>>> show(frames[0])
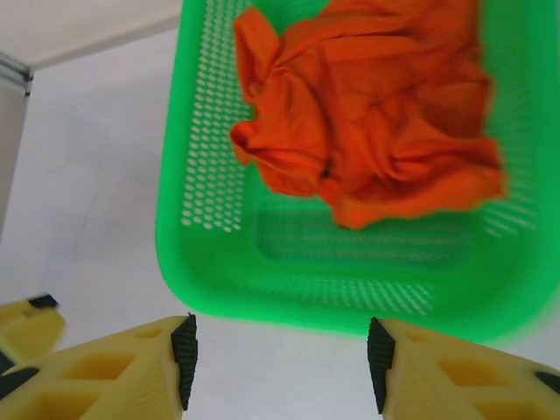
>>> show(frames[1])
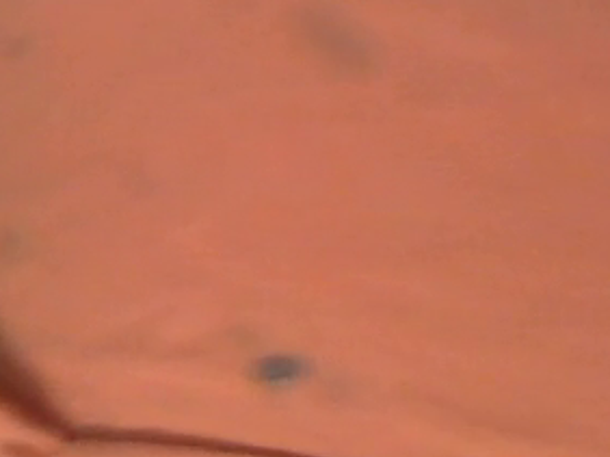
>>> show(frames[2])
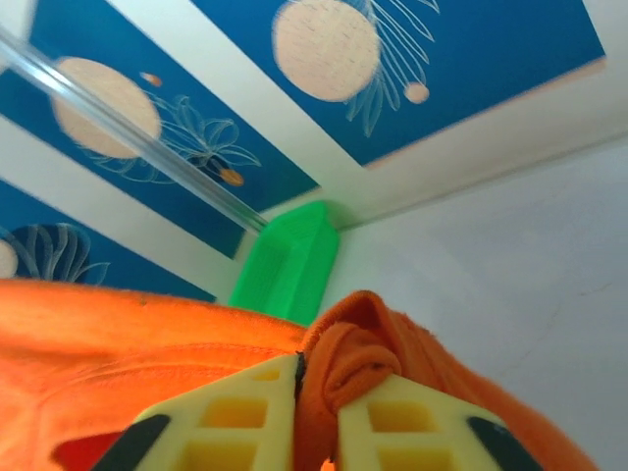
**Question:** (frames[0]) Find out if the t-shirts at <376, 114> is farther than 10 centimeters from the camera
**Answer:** yes

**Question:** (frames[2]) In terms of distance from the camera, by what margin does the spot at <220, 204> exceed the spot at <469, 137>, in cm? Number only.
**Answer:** 35.9

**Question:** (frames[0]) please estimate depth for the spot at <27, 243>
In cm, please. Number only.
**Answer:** 50.0

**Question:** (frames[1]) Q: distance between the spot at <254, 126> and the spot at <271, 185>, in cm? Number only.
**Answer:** 1.7

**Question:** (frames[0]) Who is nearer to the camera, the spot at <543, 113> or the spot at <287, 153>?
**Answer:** spot at <543, 113>

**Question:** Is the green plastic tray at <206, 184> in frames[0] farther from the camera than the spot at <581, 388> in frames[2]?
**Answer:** no

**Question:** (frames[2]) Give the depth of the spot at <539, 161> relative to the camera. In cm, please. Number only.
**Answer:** 63.4

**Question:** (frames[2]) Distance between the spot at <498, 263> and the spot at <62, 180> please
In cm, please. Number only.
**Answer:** 83.0

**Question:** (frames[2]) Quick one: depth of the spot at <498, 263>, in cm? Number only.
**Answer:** 58.7

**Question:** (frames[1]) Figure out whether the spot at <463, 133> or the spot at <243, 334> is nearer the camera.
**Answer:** spot at <463, 133>

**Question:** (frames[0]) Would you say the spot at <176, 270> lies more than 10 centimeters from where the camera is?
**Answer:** yes

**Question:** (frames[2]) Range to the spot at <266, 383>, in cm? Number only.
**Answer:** 7.4

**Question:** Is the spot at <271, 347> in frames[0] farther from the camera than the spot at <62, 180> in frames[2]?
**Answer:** no

